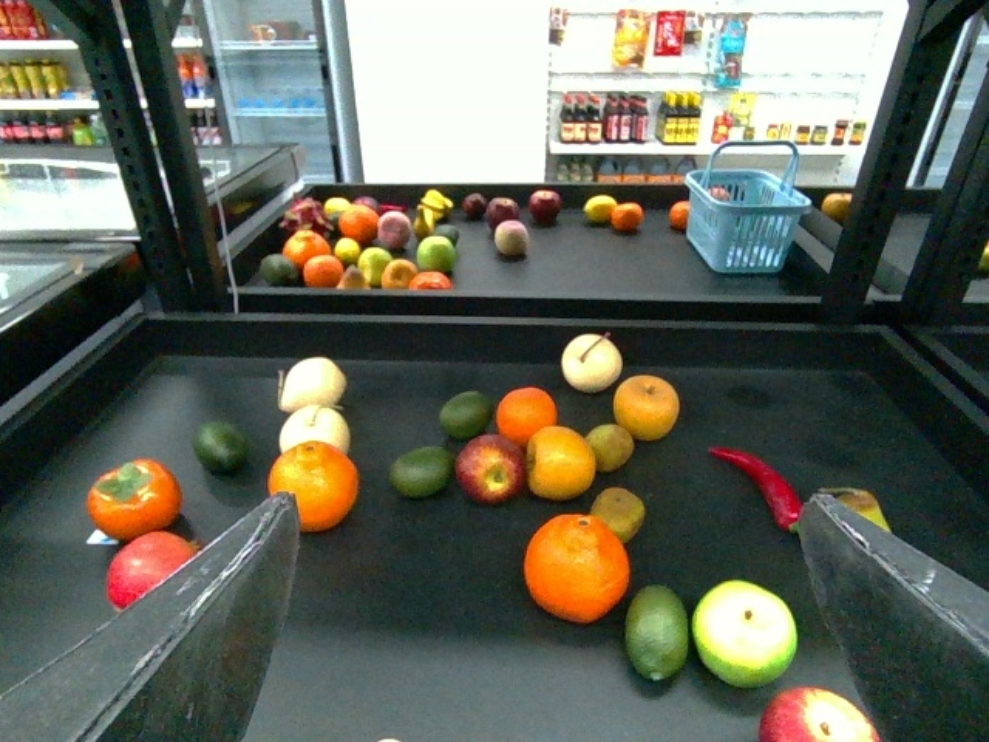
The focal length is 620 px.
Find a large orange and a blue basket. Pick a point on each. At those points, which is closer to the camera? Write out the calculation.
Large orange: pixel (575, 566), depth ~ 54.5 cm
Blue basket: pixel (745, 218), depth ~ 125.6 cm
Depths: 54.5 < 125.6
Answer: large orange
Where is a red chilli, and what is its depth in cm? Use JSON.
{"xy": [761, 481], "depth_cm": 71.6}
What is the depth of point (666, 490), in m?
0.727
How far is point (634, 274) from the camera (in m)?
1.302
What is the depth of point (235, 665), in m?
0.080
